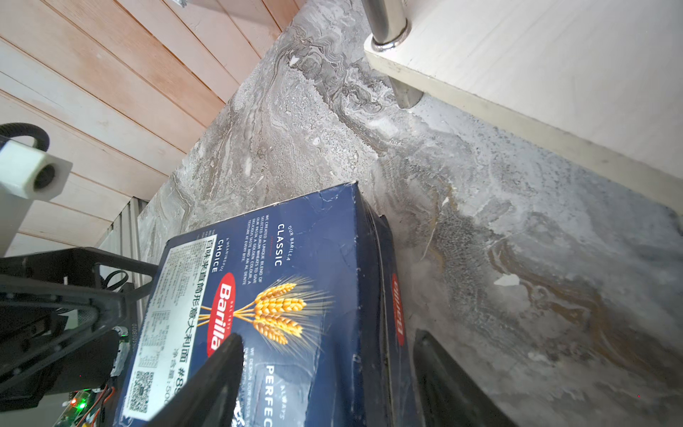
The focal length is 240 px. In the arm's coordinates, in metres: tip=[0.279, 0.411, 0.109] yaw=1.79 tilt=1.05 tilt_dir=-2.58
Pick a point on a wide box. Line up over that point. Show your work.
Wide box: at (285, 276)
Where the gripper would land: (347, 345)
Gap right in the image ≈ -0.039 m
Gap up in the image ≈ 0.035 m
Image right, in the arm's axes = (cos(yaw), sin(yaw)) = (cos(1.79), sin(1.79)) = (-0.217, 0.976)
Image up, in the arm's axes = (-sin(yaw), cos(yaw)) = (-0.976, -0.217)
Move = gap right · image right + gap up · image up = -0.039 · (-0.217, 0.976) + 0.035 · (-0.976, -0.217) = (-0.026, -0.046) m
New position = tip + move = (0.279, 0.411) + (-0.026, -0.046) = (0.253, 0.365) m
Length of the move = √((-0.026)² + (-0.046)²) = 0.053 m
Lined up before moving (within 0.02 m)? 0.053 ≥ 0.02, so no
